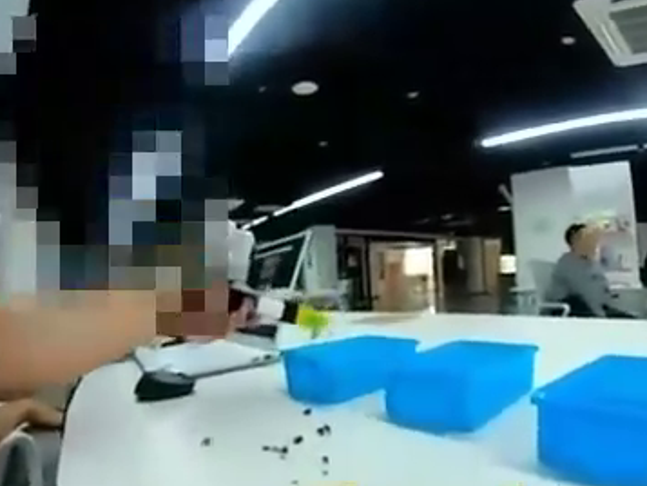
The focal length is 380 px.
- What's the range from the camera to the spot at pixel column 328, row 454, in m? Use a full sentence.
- The camera is separated from the spot at pixel column 328, row 454 by 0.287 meters.
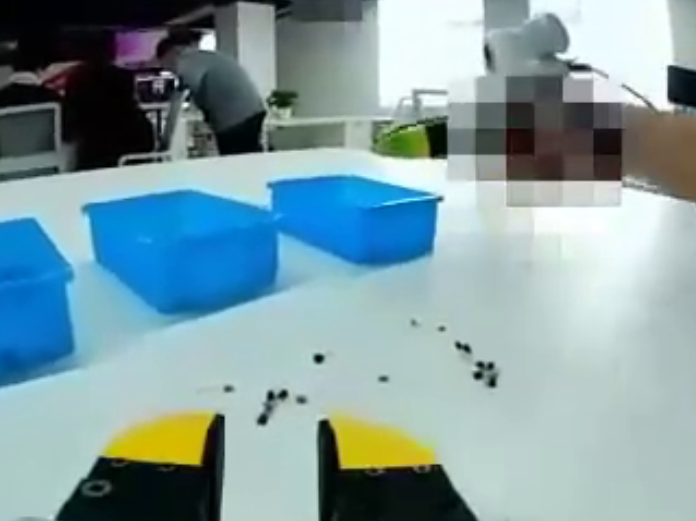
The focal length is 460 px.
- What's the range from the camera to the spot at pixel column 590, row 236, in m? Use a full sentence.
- The camera is separated from the spot at pixel column 590, row 236 by 0.531 meters.
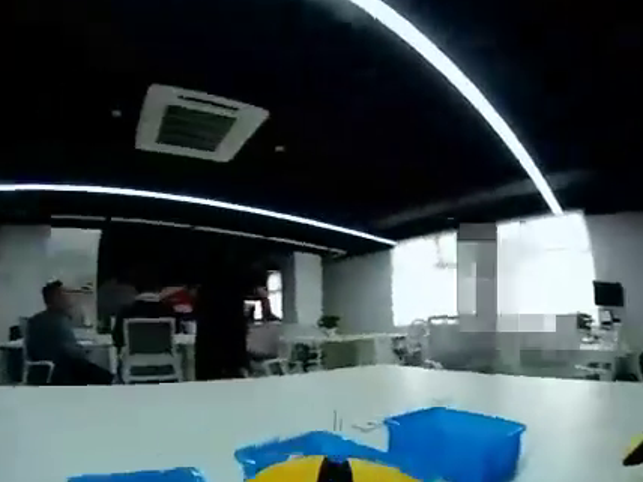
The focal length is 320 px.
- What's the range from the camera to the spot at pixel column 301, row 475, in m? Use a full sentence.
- The camera is separated from the spot at pixel column 301, row 475 by 0.081 meters.
